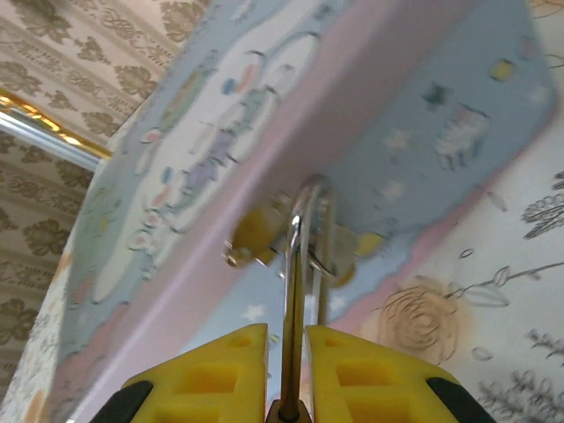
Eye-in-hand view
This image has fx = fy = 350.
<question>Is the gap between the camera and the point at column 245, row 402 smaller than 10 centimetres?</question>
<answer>Yes.</answer>
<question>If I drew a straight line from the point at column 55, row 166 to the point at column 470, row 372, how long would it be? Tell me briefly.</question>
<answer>Looks like 74 centimetres.</answer>
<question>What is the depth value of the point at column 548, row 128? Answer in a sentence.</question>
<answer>The camera is 11 centimetres from the point at column 548, row 128.</answer>
